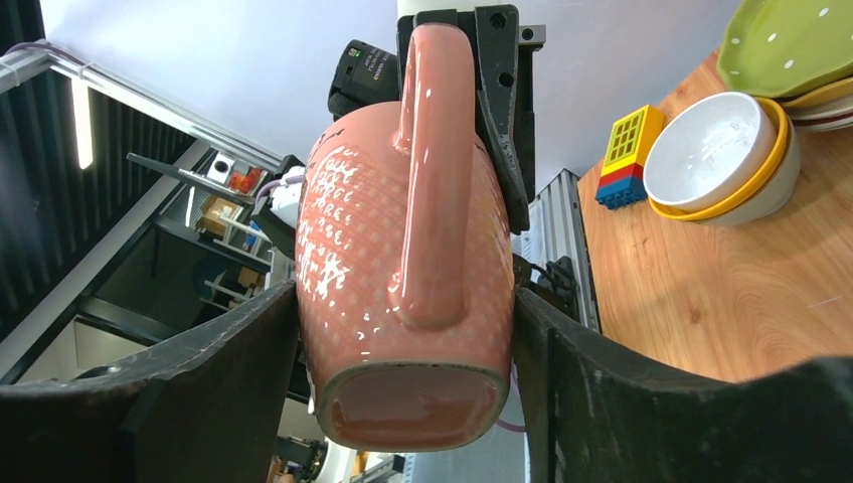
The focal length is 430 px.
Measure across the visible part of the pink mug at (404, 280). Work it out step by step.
True span ≈ 11.7 cm
Opposite edges: (389, 102), (420, 450)
Span in the image = sqrt((420 - 389)^2 + (450 - 102)^2) = 349 px
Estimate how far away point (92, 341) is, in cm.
362.8
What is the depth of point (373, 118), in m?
0.153
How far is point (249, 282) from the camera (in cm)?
426.2
